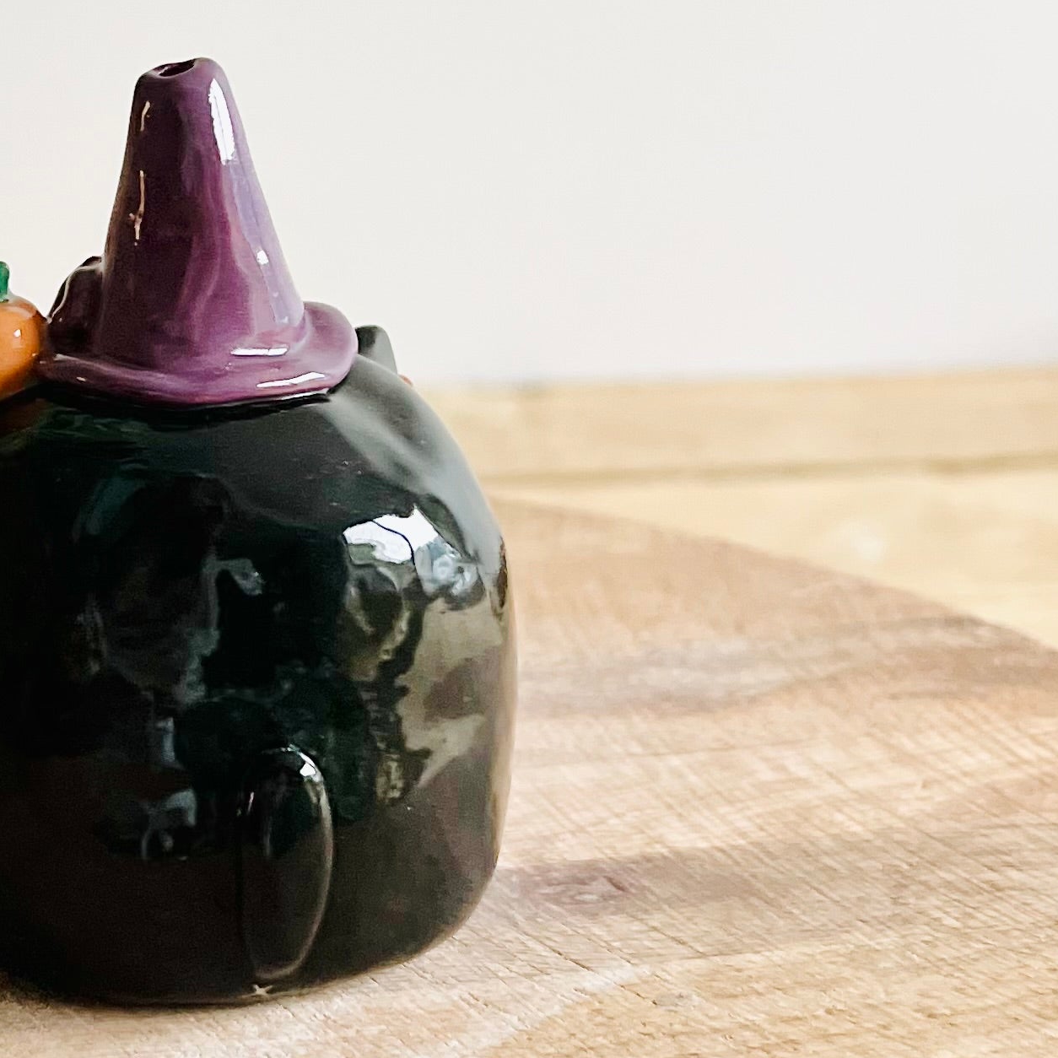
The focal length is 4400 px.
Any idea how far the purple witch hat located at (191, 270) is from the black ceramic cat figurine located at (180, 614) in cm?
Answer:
4.7 cm.
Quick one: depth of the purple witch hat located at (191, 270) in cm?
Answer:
57.4 cm.
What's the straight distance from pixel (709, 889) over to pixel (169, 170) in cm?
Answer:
12.4 cm.
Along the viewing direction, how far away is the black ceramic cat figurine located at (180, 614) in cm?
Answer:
55.5 cm.
